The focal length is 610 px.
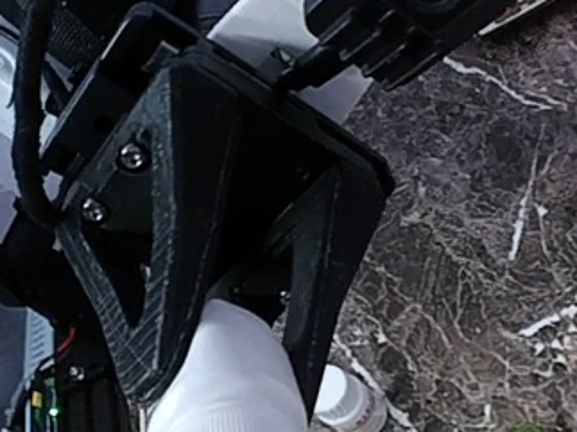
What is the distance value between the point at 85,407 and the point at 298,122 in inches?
17.15

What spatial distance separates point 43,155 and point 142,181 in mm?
42

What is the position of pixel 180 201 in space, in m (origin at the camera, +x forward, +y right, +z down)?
(0.131, -0.023, -0.003)

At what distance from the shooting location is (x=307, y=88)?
0.19 meters

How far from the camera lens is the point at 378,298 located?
0.43m

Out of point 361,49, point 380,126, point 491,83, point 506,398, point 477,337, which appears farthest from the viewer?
point 380,126

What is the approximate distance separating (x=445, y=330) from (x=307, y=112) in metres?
0.25

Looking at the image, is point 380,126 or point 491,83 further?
point 380,126

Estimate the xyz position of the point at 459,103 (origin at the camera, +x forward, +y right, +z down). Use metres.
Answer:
(0.496, 0.144, -0.092)

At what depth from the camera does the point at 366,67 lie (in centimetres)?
15.6

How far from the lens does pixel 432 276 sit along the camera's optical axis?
41.8cm

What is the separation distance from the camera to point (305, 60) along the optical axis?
171 mm

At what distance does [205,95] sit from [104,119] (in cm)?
4.5

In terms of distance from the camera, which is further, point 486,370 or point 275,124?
point 486,370

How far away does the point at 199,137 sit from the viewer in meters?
0.14

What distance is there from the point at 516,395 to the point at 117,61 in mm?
295

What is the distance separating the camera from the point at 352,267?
157 mm

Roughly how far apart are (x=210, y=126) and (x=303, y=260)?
0.136ft

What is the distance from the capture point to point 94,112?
0.17 m

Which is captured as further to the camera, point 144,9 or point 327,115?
point 327,115

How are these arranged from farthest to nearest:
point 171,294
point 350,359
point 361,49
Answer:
point 350,359 > point 361,49 > point 171,294

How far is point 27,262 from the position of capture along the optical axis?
0.50m

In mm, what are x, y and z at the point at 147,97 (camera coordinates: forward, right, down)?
(151, -36, -30)
